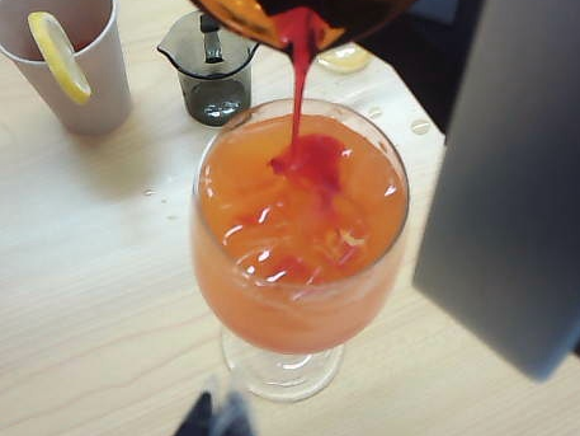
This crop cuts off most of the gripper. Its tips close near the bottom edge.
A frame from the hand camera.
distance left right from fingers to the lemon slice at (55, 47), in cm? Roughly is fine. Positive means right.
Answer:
-11
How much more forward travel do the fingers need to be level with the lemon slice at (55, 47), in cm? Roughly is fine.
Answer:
23
